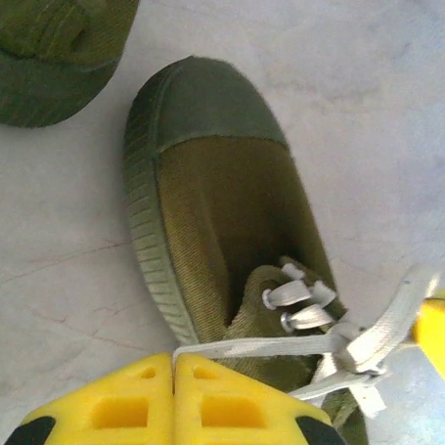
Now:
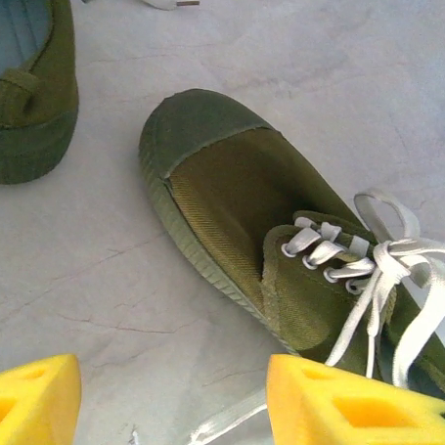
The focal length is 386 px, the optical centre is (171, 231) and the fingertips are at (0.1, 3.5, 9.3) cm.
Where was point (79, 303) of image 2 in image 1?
[56, 298]
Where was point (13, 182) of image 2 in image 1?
[10, 123]
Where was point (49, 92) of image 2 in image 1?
[104, 29]
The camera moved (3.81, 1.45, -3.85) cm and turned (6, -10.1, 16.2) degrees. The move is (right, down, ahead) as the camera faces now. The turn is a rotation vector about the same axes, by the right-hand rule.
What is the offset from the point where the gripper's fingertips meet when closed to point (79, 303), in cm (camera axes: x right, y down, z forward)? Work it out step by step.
In image 1: (56, 298)
Lens distortion: small
Without the rotation = (56, 298) rotated by (-6, 10.1, -16.2) degrees = (153, 357)
Disparity in x = 153 - 79 = 74 px
Pixels from centre = 153 - 171 = -18 px
Depth = (focal length × move right - pixels from centre × move ahead) / disparity = (386 × 3.81 - (-18) × (-3.85)) / 74 = (1470.66 - 69.3) / 74 = 1401.36 / 74 = 18.9 cm
Right of the camera = (x - centre x) × depth / focal length = (79 - 171) × 18.9 / 386 = -4.5 cm
Down from the camera = (y - centre y) × depth / focal length = (303 - 231) × 18.9 / 386 = 3.5 cm
From the fingertips = (right, down, depth) - fingertips = (-4.5, 3.5, 18.9) - (0.1, 3.5, 9.3) = (-4.6, 0.0, 9.6) cm
Between the fingers? no
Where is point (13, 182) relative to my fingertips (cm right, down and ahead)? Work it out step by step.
In image 1: (10, 123)
Lens distortion: small
Without the rotation = (10, 123) rotated by (-6, 10.1, -16.2) degrees = (70, 206)
Disparity in x = 70 - 13 = 57 px
Pixels from centre = 70 - 171 = -101 px
Depth = (focal length × move right - pixels from centre × move ahead) / disparity = (386 × 3.81 - (-101) × (-3.85)) / 57 = (1470.66 - 388.85) / 57 = 1081.81 / 57 = 19.0 cm
Right of the camera = (x - centre x) × depth / focal length = (13 - 171) × 19.0 / 386 = -7.8 cm
Down from the camera = (y - centre y) × depth / focal length = (182 - 231) × 19.0 / 386 = -2.4 cm
From the fingertips = (right, down, depth) - fingertips = (-7.8, -2.4, 19.0) - (0.1, 3.5, 9.3) = (-7.9, -5.9, 9.7) cm
Between the fingers? no
